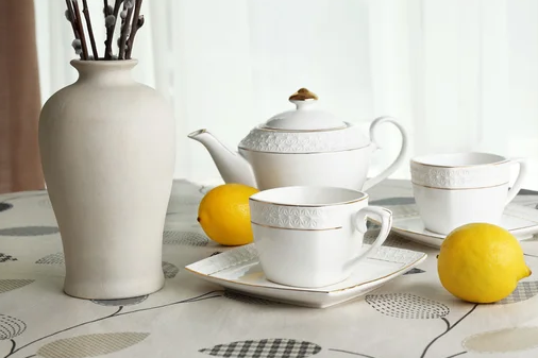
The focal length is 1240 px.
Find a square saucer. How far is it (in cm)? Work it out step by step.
Position in the image: (257, 284)
Opposite edges: (187, 269), (425, 258)
Apparent span = sqrt((425 - 187)**2 + (269 - 258)**2) = 238 px
Physical span ~ 20.2 cm
Distance = focal length * physical span / apparent span = 1240 * 20.2 / 238 = 105.2 cm
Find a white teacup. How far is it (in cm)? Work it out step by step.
Position in the image: (313, 233)
Opposite edges: (253, 237), (390, 227)
Apparent span = sqrt((390 - 253)**2 + (237 - 227)**2) = 137 px
Physical span ~ 11.1 cm
Distance = focal length * physical span / apparent span = 1240 * 11.1 / 137 = 100.5 cm
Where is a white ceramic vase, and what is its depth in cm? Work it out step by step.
Position in the image: (108, 179)
Opposite edges: (102, 62), (115, 297)
Apparent span = sqrt((115 - 102)**2 + (297 - 62)**2) = 235 px
Physical span ~ 19.7 cm
Distance = focal length * physical span / apparent span = 1240 * 19.7 / 235 = 103.9 cm
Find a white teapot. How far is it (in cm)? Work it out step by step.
Position in the image: (301, 150)
Opposite edges: (190, 137), (405, 148)
Apparent span = sqrt((405 - 190)**2 + (148 - 137)**2) = 215 px
Physical span ~ 21.3 cm
Distance = focal length * physical span / apparent span = 1240 * 21.3 / 215 = 122.8 cm
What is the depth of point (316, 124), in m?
1.24
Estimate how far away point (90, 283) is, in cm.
104.3
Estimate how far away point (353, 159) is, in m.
1.23
